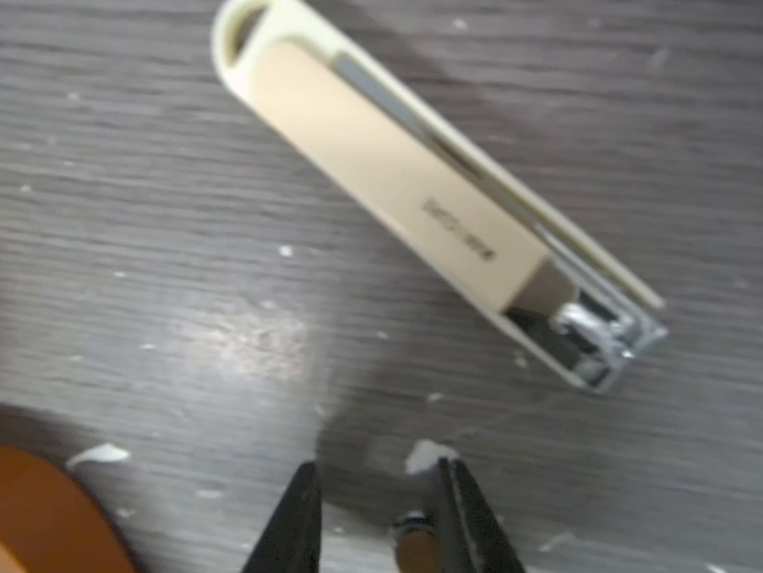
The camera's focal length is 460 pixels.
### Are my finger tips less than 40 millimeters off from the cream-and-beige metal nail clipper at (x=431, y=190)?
no

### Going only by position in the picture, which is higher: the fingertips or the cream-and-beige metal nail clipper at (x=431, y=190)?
the cream-and-beige metal nail clipper at (x=431, y=190)

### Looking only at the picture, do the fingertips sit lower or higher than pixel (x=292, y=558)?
higher

